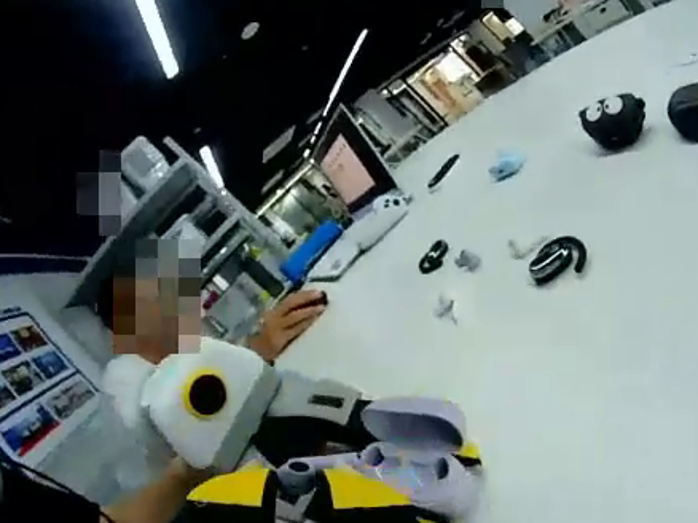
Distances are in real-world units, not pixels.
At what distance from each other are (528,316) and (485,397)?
0.058 metres

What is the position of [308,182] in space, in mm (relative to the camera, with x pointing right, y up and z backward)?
(-685, 1400, -5802)

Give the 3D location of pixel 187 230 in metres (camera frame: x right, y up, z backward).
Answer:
(-1.041, 0.229, -2.013)

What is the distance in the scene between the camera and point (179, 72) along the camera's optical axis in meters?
2.265

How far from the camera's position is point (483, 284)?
25.0 centimetres

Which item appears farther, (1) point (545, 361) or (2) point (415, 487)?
(1) point (545, 361)

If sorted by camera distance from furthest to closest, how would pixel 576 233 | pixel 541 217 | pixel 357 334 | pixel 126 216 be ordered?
pixel 126 216
pixel 357 334
pixel 541 217
pixel 576 233

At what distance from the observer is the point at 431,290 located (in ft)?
1.032

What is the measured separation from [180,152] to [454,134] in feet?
5.519

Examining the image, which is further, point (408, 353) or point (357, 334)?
point (357, 334)

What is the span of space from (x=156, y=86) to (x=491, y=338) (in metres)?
3.246

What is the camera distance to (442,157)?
874 millimetres

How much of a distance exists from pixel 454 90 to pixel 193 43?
4450 mm

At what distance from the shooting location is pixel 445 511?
98 millimetres

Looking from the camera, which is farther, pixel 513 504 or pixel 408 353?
pixel 408 353

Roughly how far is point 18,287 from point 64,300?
0.488 metres

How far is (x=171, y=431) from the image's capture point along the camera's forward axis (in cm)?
13.8

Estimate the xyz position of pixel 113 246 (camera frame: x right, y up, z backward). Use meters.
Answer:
(-1.591, 0.160, -1.905)

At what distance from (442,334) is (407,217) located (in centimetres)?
41.5

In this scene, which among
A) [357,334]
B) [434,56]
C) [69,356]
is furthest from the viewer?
[434,56]

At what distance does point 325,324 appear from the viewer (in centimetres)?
49.4

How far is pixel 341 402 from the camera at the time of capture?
6.50 inches

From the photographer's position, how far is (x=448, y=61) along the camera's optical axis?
497.4cm
